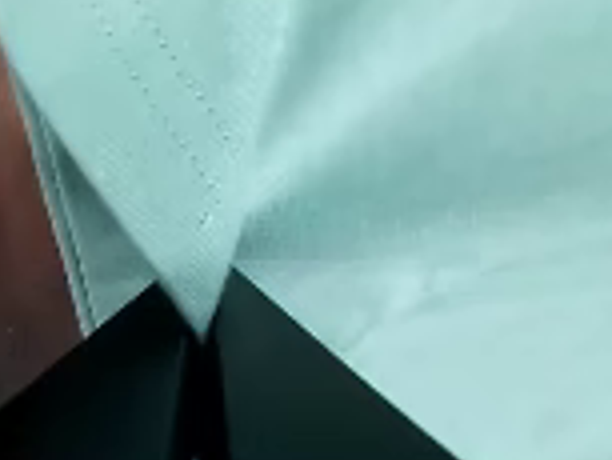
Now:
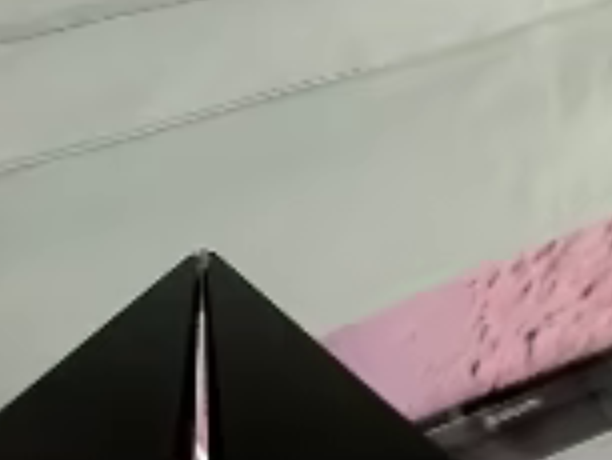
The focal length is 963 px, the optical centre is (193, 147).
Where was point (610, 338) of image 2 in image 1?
out of view
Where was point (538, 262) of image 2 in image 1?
out of view
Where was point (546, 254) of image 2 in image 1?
out of view
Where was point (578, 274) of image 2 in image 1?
out of view
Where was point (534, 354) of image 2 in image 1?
out of view
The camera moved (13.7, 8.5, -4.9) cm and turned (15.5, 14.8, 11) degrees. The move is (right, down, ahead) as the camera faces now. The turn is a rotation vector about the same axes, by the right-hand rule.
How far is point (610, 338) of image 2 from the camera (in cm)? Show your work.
Same point in image 1: out of view, so can't triangulate
Depth by eye ≈ 42.3 cm
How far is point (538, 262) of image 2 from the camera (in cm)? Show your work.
Same point in image 1: out of view, so can't triangulate
Depth by eye ≈ 39.0 cm
